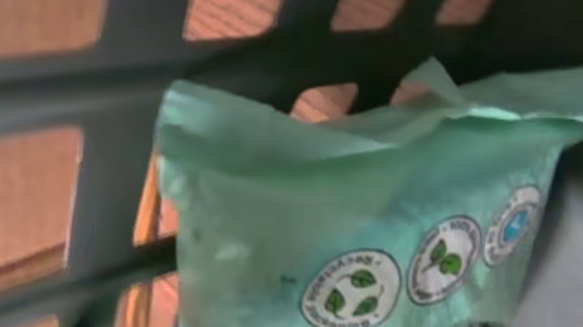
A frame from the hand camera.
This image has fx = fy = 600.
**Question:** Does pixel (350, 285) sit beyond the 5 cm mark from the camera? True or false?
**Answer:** True

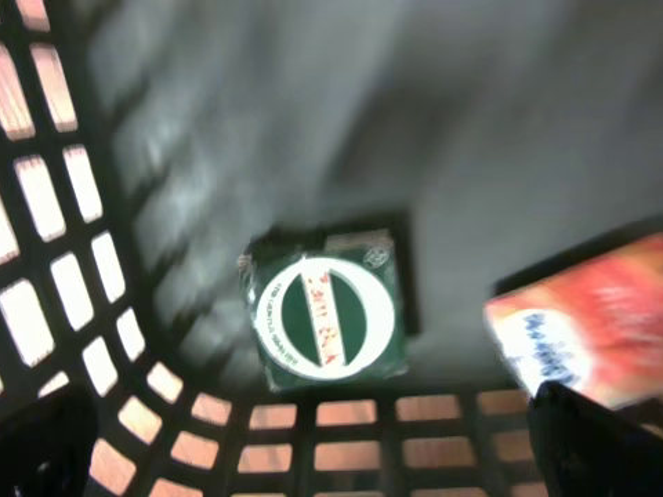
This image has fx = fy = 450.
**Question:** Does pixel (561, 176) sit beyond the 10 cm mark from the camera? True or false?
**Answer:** True

